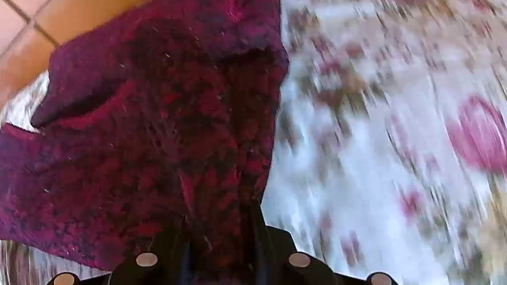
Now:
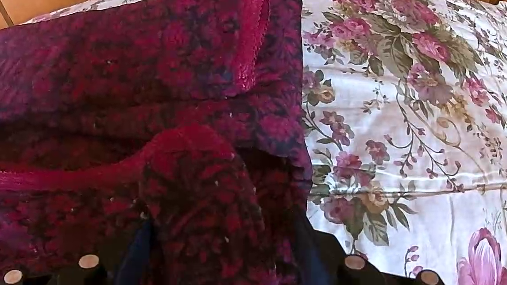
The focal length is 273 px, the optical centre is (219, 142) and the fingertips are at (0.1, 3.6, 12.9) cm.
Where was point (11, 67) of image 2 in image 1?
[83, 60]
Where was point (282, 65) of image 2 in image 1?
[260, 0]
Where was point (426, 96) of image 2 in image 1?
[405, 3]
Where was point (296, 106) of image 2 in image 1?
[270, 19]
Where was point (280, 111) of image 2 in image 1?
[257, 23]
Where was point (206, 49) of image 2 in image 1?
[208, 7]
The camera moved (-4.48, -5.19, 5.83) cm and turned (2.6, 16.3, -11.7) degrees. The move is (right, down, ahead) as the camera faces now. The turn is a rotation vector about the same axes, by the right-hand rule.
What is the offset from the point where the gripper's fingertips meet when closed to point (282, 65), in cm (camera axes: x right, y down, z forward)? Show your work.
Same point in image 1: (260, 0)
Lens distortion: too large to triangulate
Estimated depth ≈ 16.2 cm
Right of the camera ≈ 3.9 cm
Down from the camera ≈ -4.8 cm
From the fingertips = (right, down, depth) − fingertips = (3.9, -4.8, 16.2) − (0.1, 3.6, 12.9) = (3.8, -8.4, 3.3) cm
Would closing now pinch that exact spot? no
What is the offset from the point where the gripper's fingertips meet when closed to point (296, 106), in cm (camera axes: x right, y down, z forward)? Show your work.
Same point in image 1: (270, 19)
Lens distortion: large, but it has little effect on this depth
Without the rotation = (270, 19) rotated by (-2.6, -16.3, 11.7) degrees = (214, 41)
Parallax in x = 214 − 296 = -82 px
Pixels from centre = 214 − 219 = -5 px
Depth = (focal length × move right − pixels from centre × move ahead) ÷ parallax = (273 × (-4.48) − (-5) × 5.83) ÷ (-82) = (-1223.04 − (-29.15)) ÷ (-82) = -1193.89 ÷ (-82) = 14.6 cm
Right of the camera = (x − centre x) × depth ÷ focal length = (296 − 219) × 14.6 ÷ 273 = 4.1 cm
Down from the camera = (y − centre y) × depth ÷ focal length = (106 − 142) × 14.6 ÷ 273 = -1.9 cm
From the fingertips = (right, down, depth) − fingertips = (4.1, -1.9, 14.6) − (0.1, 3.6, 12.9) = (4.0, -5.5, 1.7) cm
Would closing now pinch that exact spot? no
